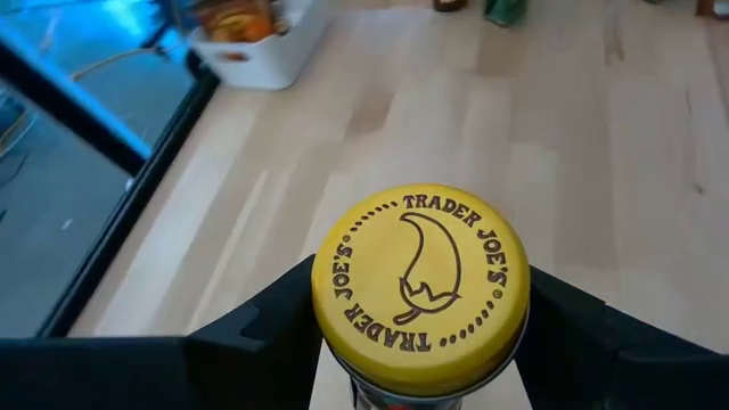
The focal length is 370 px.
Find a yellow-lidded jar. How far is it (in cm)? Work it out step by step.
Position in the image: (422, 272)
Opposite edges: (313, 290), (529, 290)
Apparent size = 529 - 313 = 216 px
Actual size ≈ 4.3 cm
Depth = focal length * actual size / apparent size = 370 * 4.3 / 216 = 7.4 cm
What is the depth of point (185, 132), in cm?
52.5
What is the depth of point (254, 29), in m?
0.480
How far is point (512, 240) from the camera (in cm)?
7.6
